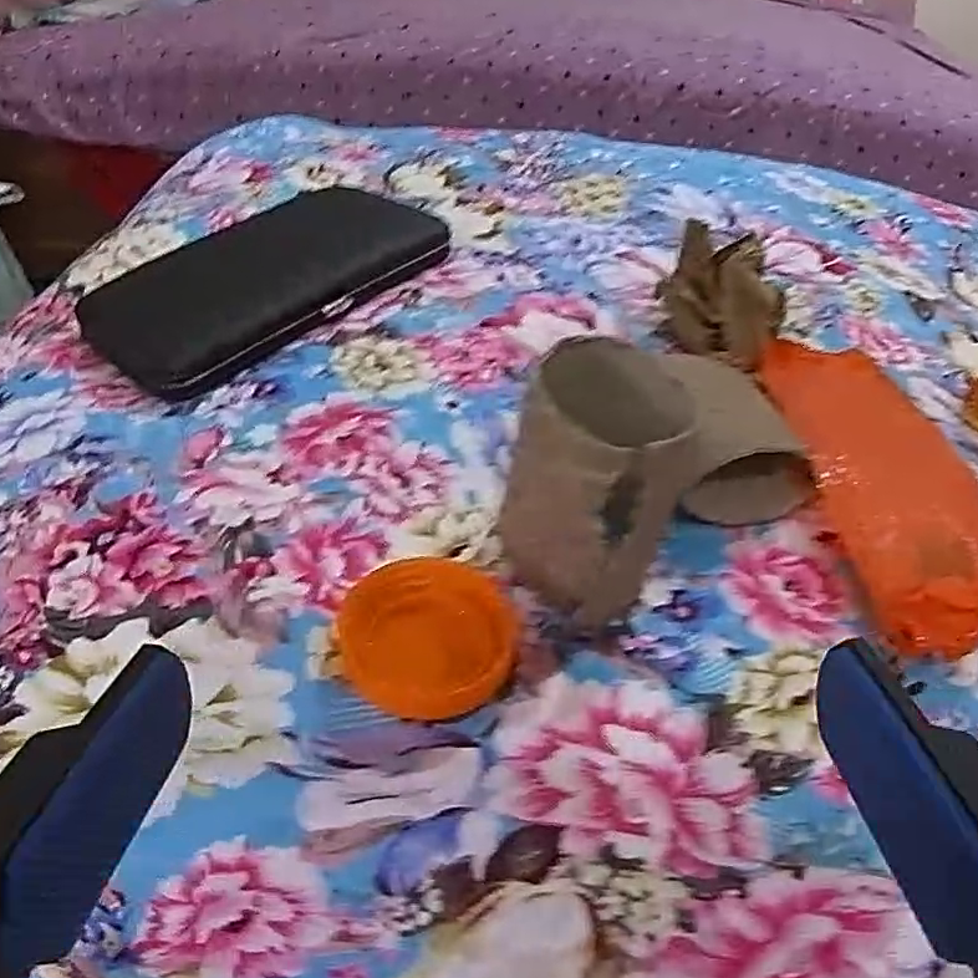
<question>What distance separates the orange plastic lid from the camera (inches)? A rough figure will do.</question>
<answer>7</answer>
